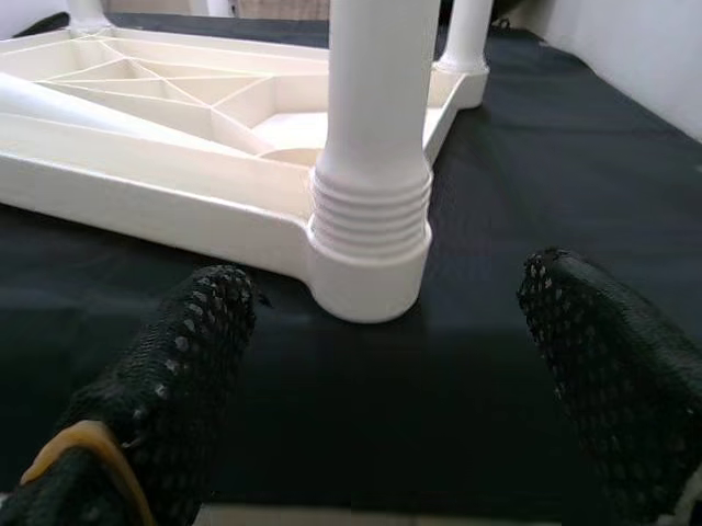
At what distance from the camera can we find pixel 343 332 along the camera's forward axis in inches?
6.88

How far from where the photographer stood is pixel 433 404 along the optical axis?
174 millimetres

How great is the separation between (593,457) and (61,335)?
0.635 ft

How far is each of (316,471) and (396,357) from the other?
6.4 centimetres

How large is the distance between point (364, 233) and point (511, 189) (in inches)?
6.26

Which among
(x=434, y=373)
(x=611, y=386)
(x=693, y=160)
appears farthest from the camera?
(x=693, y=160)

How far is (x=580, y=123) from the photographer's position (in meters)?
0.393

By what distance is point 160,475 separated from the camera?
0.194 ft

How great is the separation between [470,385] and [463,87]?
0.317m

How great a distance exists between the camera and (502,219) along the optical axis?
9.66 inches

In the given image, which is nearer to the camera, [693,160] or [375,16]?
[375,16]

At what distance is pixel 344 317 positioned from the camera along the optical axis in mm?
182

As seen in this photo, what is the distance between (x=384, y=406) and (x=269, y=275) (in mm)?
75

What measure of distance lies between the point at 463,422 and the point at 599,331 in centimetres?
11.8

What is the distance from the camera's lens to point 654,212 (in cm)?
26.0

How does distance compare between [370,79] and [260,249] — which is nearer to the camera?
[370,79]

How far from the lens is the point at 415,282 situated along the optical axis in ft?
0.587

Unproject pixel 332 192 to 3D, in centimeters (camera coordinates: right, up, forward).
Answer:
(-0.6, 2.3, 15.2)

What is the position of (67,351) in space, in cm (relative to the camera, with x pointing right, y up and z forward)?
(-11.5, -3.7, 18.1)

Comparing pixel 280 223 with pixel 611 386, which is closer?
pixel 611 386

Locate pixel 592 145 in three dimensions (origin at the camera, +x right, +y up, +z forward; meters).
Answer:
(0.192, 0.090, 0.349)

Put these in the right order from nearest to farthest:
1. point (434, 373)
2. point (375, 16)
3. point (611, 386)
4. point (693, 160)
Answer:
point (611, 386) → point (375, 16) → point (434, 373) → point (693, 160)

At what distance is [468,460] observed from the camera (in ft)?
0.600
